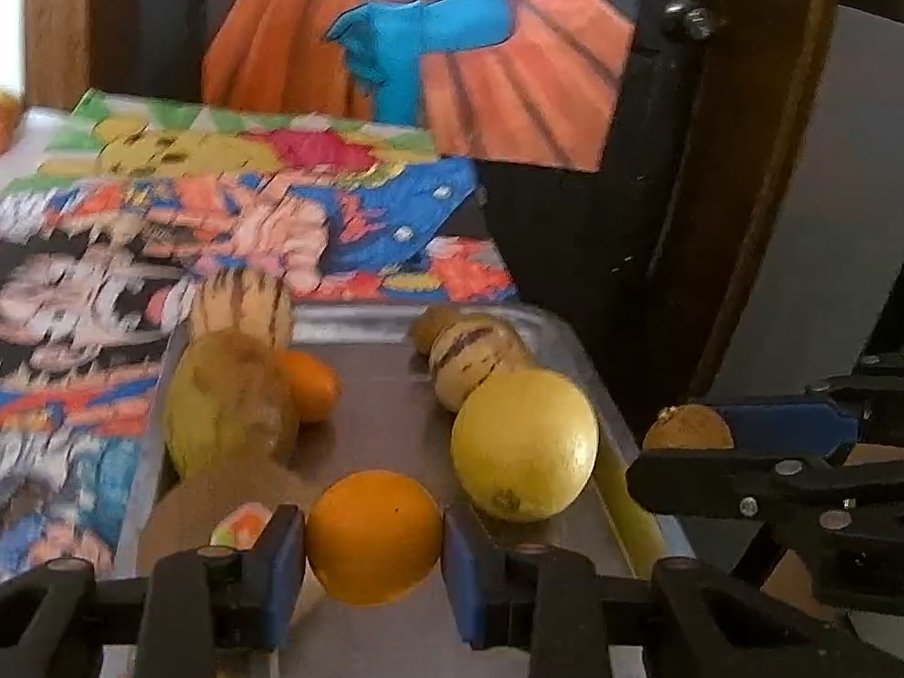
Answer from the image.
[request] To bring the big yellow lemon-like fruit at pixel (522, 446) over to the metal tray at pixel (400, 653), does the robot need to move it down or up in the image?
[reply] Down
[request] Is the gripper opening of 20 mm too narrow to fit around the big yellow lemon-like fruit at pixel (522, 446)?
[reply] Yes
